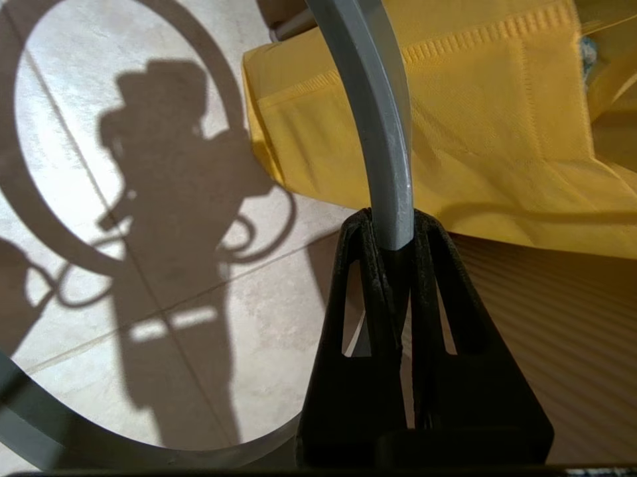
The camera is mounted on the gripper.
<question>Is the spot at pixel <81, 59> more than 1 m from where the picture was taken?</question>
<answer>no</answer>
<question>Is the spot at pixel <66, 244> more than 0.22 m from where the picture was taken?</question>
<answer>yes</answer>
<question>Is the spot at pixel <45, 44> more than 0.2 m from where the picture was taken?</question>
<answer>yes</answer>
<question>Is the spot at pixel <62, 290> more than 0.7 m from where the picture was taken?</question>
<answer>no</answer>
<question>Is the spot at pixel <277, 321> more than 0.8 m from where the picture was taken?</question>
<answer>no</answer>
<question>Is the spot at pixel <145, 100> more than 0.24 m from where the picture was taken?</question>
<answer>yes</answer>
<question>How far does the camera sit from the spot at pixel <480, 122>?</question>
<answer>Maybe 0.215 m.</answer>
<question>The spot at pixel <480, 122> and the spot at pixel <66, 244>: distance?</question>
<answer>Estimated: 0.399 m.</answer>
